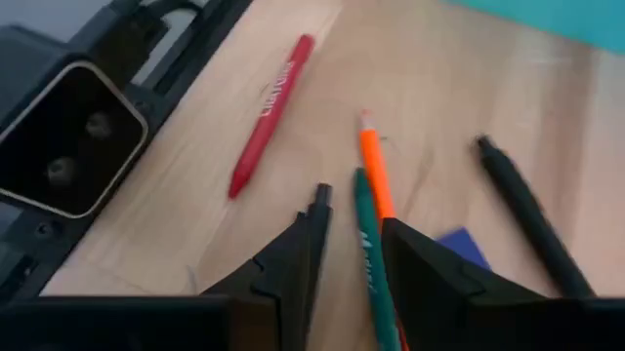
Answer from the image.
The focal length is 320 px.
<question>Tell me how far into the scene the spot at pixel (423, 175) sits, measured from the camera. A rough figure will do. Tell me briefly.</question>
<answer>The spot at pixel (423, 175) lies at roughly 0.14 metres from the camera.</answer>
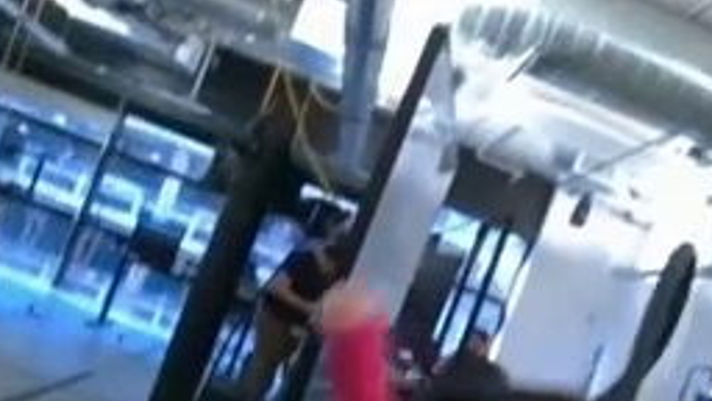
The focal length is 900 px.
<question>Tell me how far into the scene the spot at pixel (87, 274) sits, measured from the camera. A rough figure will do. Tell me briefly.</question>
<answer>The spot at pixel (87, 274) lies at roughly 5.37 metres from the camera.</answer>
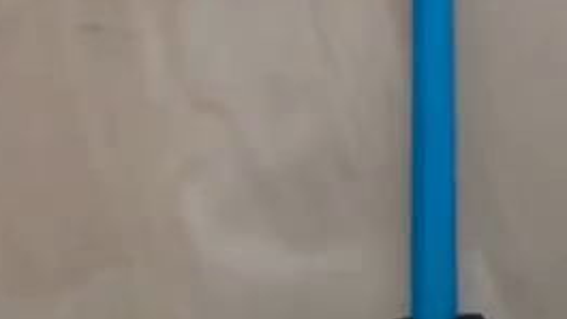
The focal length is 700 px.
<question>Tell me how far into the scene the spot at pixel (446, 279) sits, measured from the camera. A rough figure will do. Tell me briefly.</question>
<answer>The spot at pixel (446, 279) lies at roughly 0.11 metres from the camera.</answer>
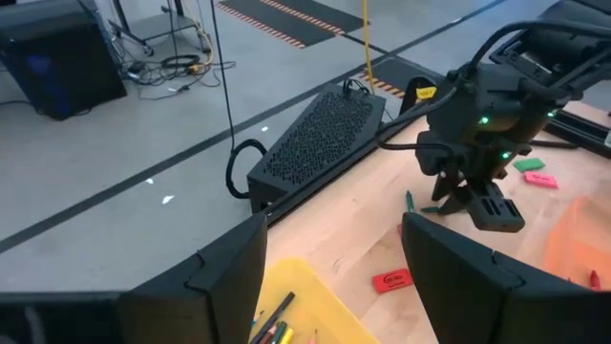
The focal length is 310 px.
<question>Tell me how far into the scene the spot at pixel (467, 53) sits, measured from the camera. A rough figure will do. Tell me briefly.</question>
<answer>The spot at pixel (467, 53) lies at roughly 2.81 metres from the camera.</answer>
